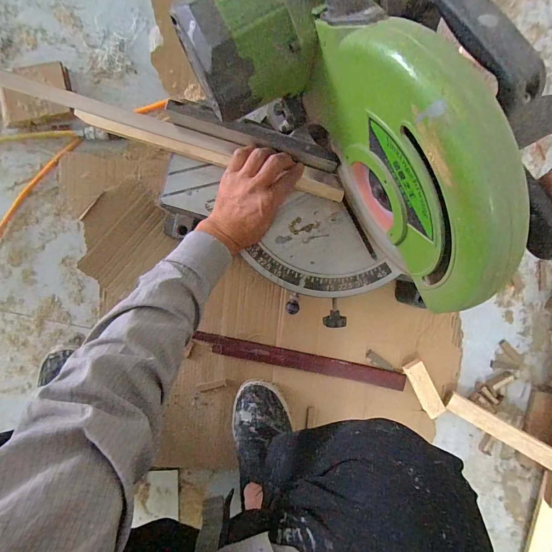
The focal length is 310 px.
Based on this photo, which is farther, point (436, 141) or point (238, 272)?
point (238, 272)

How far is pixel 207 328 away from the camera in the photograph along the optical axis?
0.538 metres

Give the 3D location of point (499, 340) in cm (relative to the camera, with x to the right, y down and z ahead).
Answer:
(42.2, 12.2, 58.7)

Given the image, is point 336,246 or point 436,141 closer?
point 436,141

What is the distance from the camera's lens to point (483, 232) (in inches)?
8.27

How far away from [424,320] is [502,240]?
40.1cm

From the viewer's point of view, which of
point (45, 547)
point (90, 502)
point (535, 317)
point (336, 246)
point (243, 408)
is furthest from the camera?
point (535, 317)

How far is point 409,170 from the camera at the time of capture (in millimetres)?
246

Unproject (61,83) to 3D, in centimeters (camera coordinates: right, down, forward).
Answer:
(-33.1, -29.7, 48.1)

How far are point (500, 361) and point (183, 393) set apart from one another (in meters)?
0.591

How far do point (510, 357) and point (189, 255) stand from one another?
61.5cm

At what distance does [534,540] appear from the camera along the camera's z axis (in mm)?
597

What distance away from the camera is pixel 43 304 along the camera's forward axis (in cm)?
52.3

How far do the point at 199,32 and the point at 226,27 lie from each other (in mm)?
23

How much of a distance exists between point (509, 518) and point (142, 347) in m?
0.782

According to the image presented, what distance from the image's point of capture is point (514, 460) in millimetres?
604

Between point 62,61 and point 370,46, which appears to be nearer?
point 370,46

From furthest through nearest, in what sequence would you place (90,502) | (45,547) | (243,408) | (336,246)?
(243,408), (336,246), (90,502), (45,547)

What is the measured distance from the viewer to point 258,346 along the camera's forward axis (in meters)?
0.555

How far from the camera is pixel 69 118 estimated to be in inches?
18.79

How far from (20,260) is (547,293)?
36.90 inches

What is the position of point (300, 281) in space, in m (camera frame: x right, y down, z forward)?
(0.037, 0.009, 0.471)

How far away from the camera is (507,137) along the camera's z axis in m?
0.187
